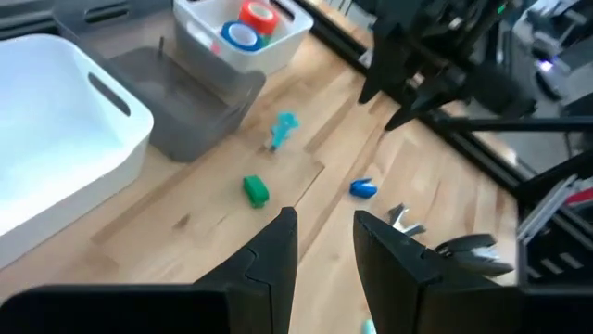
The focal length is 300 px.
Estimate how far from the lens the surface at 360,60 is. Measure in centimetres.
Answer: 64.8cm from the camera.
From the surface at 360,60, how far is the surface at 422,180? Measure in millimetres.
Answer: They're about 290mm apart.
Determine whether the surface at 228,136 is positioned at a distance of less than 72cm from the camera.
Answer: yes
